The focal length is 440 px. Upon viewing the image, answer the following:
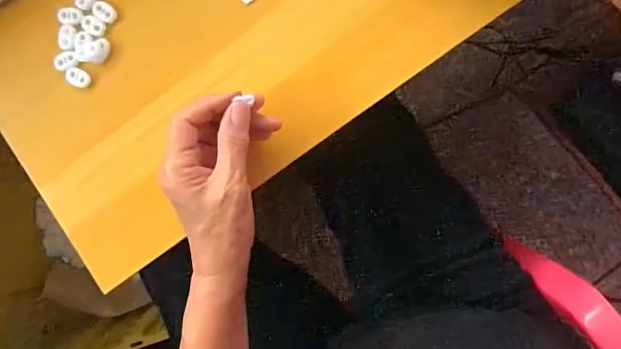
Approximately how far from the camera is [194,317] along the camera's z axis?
327 millimetres

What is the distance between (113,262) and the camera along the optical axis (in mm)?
387

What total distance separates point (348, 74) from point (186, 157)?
16.8cm

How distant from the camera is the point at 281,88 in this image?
390mm

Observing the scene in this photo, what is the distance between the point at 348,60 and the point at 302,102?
0.185ft

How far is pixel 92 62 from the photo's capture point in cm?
37.3

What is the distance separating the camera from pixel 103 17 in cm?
37.2

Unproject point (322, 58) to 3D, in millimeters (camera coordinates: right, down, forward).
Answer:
(11, -105, 390)

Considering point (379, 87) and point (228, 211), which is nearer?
point (228, 211)

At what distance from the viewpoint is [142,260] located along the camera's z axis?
1.283ft

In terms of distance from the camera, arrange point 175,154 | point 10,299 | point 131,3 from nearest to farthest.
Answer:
point 175,154, point 131,3, point 10,299

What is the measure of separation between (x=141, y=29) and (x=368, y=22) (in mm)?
200

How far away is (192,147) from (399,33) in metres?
0.207

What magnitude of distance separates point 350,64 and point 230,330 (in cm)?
24.3

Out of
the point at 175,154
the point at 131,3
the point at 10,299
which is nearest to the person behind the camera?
the point at 175,154

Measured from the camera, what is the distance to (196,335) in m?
0.324

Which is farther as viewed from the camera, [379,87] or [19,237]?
[19,237]

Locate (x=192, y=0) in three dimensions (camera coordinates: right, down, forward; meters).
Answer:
(-0.103, -0.153, 0.372)

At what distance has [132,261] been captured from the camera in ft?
1.278

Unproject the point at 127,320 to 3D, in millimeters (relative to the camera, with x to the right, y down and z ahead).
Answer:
(-327, 258, 793)

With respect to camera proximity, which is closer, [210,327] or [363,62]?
[210,327]

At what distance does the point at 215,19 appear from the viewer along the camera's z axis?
1.221 ft

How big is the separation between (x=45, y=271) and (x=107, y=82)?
606 mm
